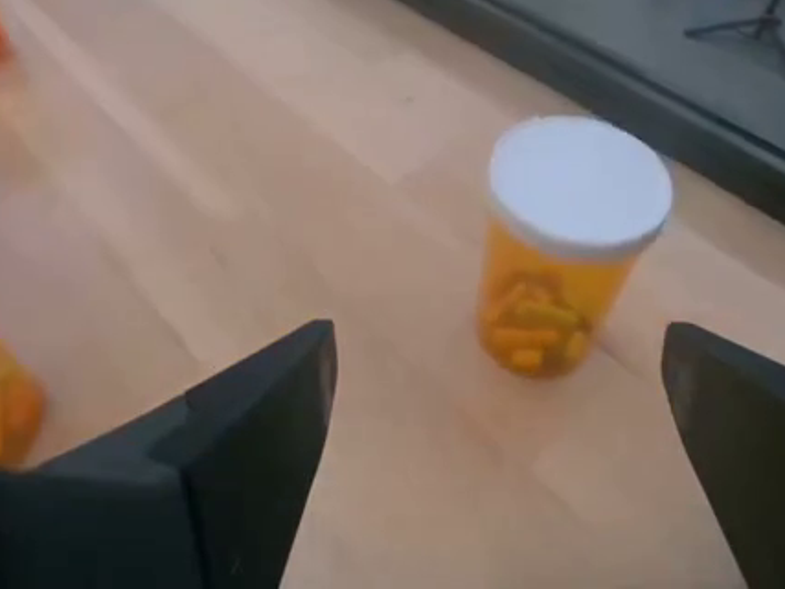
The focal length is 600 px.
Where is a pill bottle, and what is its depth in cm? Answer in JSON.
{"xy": [580, 175], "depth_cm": 14.2}
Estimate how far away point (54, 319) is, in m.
0.182
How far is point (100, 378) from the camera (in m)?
0.170
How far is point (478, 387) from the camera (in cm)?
17.6
